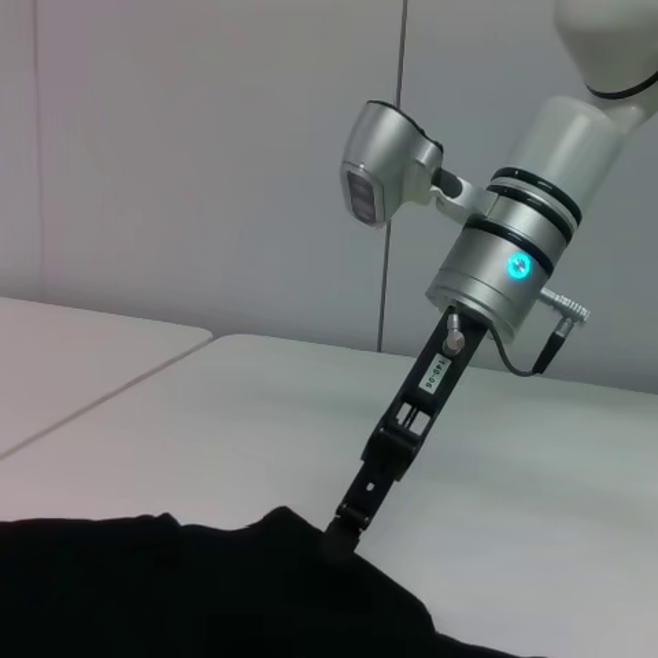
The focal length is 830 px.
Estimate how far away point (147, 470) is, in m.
0.55
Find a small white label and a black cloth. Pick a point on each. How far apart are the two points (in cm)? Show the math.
Small white label: at (440, 363), depth ≈ 40.4 cm
Black cloth: at (147, 586), depth ≈ 40.7 cm
Difference across the image ≈ 17.8 cm
Depth difference = 40.7 − 40.4 = 0.3 cm
Distance = √(difference across the image² + depth difference²) = √(17.8² + 0.3²) = 17.8 cm
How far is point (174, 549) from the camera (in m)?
0.44
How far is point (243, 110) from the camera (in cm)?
81.4
